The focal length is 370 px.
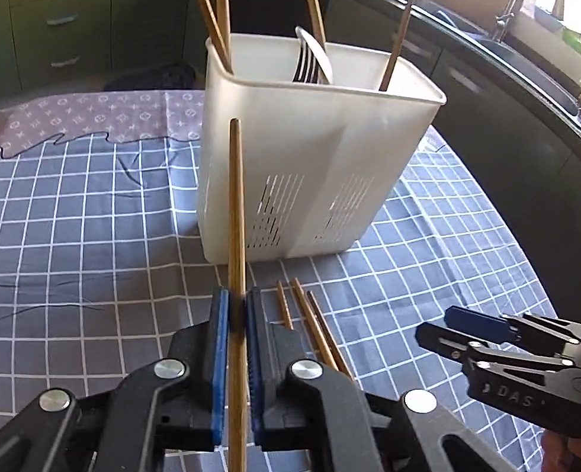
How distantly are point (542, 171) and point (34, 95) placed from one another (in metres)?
1.976

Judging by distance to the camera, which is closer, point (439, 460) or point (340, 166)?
point (439, 460)

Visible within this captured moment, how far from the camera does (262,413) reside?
73 millimetres

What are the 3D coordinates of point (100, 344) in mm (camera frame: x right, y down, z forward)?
(-123, 75, 211)

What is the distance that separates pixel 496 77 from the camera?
0.691 m

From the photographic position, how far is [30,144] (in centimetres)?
30.0

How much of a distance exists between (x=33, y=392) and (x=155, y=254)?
14.1 centimetres

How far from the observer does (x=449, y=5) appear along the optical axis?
3.518 ft

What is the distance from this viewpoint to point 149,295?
245mm

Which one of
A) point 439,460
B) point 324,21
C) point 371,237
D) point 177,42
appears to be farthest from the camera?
point 177,42

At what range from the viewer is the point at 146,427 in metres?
0.059

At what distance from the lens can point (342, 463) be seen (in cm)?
5.5

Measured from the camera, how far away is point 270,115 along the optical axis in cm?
17.3

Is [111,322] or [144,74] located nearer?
[111,322]

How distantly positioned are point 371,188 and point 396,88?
2.99 inches

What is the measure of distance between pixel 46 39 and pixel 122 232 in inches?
60.70

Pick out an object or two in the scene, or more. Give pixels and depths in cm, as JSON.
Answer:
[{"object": "white holder", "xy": [315, 154], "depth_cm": 20.6}]

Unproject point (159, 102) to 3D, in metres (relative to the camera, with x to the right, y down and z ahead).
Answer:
(-0.152, -0.158, 0.391)
